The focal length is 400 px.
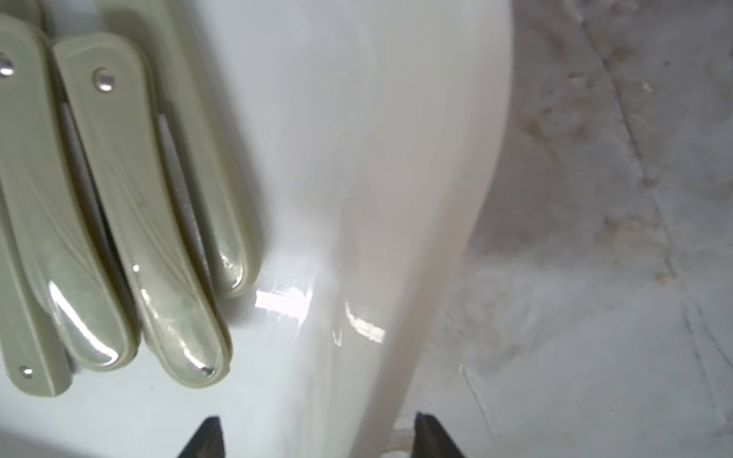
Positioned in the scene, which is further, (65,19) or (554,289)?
(554,289)

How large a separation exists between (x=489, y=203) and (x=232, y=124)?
8.3cm

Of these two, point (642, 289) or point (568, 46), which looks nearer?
point (568, 46)

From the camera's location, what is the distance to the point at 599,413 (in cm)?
15.6

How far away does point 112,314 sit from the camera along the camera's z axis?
118 mm

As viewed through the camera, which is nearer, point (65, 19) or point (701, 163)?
point (65, 19)

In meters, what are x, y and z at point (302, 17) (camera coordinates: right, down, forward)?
(-0.018, -0.055, 0.108)

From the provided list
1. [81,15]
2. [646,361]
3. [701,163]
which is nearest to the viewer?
[81,15]

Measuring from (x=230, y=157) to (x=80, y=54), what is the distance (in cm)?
4.6

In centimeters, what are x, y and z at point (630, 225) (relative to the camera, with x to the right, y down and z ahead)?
(8.0, -0.1, 13.3)

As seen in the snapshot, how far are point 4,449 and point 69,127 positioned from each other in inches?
5.58

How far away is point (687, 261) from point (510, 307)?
2.11 inches

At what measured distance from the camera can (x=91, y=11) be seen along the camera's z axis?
10.5cm

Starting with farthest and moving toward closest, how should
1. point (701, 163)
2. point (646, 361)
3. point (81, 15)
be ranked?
point (646, 361)
point (701, 163)
point (81, 15)

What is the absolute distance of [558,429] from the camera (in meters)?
0.159

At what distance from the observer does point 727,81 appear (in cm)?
11.9

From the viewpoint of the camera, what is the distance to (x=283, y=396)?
14.9 centimetres

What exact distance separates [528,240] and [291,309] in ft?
0.263

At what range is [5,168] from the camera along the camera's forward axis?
10.2 centimetres

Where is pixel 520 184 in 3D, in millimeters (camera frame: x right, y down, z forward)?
(46, -13, 128)

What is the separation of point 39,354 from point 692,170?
21.7cm

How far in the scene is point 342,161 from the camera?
0.123 m

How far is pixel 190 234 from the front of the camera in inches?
4.55
